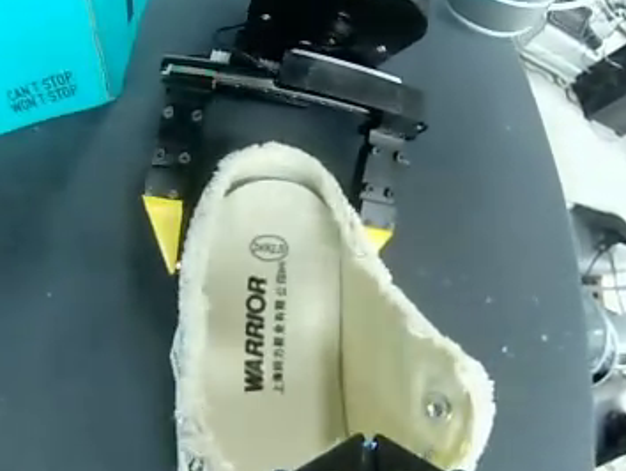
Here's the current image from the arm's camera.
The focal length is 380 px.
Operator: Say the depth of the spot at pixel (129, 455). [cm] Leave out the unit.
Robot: 14.7
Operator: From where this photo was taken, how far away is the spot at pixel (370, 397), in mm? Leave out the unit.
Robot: 137
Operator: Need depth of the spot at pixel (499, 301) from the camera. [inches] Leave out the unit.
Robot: 9.0
